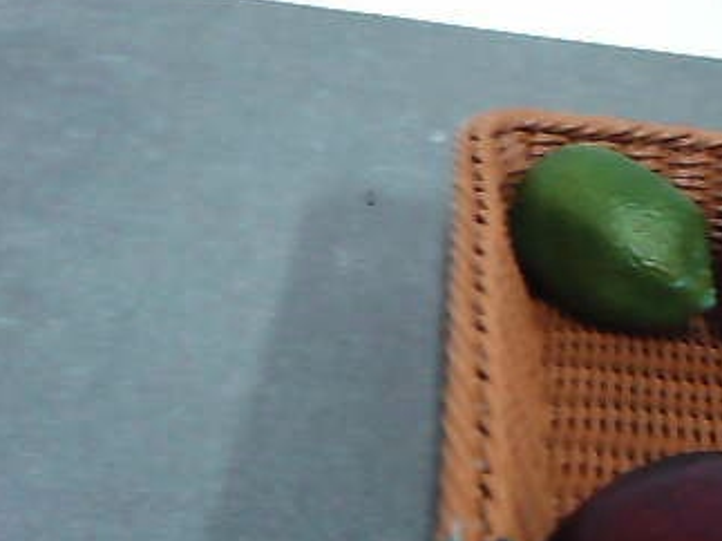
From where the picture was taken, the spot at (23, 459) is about 30.6 cm away.
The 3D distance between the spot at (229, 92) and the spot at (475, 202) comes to 27.4 cm.
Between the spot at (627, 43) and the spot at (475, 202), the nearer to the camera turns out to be the spot at (475, 202).
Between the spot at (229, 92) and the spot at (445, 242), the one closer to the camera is the spot at (445, 242).
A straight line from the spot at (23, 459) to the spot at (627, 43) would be 53.9 cm long.
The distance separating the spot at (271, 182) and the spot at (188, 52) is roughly 17.6 cm.
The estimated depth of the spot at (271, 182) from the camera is 47.8 cm.
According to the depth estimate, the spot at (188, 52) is 61.9 cm from the camera.
